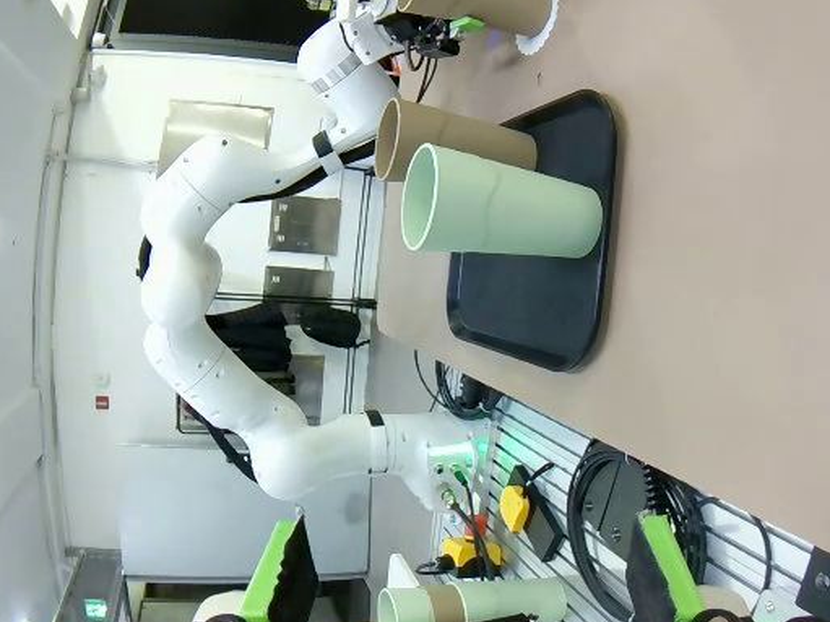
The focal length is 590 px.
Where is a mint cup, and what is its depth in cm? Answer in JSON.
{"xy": [470, 203], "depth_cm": 43.5}
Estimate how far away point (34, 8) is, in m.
2.366
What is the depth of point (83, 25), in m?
3.213
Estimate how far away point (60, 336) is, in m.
3.669
